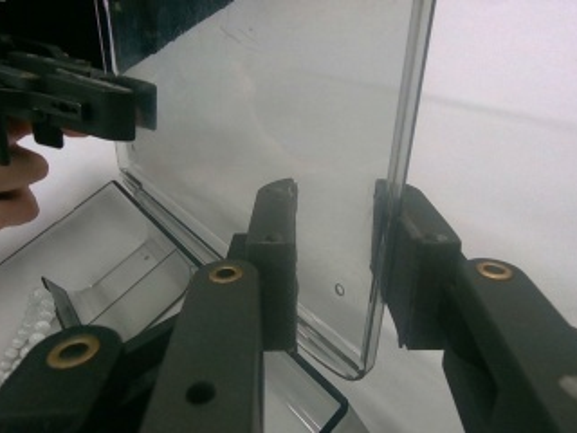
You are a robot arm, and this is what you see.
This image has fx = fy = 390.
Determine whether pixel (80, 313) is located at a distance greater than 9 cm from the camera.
yes
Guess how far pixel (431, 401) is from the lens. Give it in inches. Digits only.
5.1
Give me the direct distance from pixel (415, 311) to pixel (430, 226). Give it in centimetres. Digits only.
1.8
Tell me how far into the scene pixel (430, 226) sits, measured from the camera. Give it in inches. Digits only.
3.2
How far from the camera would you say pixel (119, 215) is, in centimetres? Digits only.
22.7
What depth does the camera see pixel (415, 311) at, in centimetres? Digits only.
8.1
